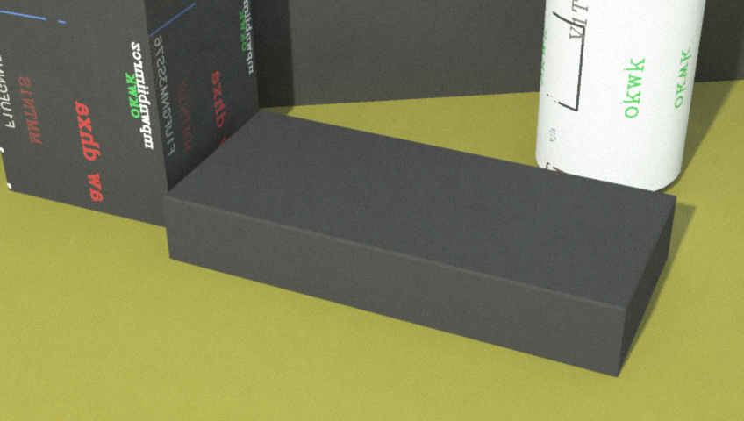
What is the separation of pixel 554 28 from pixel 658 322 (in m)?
0.11

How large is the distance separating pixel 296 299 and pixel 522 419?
0.09m

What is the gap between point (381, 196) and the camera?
381mm

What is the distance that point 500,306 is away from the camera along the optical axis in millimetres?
347

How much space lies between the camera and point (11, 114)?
41.4cm

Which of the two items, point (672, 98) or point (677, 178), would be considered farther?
point (677, 178)

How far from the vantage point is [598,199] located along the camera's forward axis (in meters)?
0.38

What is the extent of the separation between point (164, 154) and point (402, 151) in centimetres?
8.0

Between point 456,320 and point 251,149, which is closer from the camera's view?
point 456,320

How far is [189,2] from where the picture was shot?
0.39 m

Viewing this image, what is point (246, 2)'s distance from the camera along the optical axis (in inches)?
16.87

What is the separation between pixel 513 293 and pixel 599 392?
37 mm

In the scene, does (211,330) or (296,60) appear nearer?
(211,330)

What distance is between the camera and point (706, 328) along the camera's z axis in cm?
36.2

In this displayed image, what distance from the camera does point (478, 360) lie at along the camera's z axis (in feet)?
1.15

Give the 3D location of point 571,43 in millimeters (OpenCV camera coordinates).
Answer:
(67, -56, 395)

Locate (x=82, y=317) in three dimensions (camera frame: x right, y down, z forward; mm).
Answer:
(-91, 33, 372)
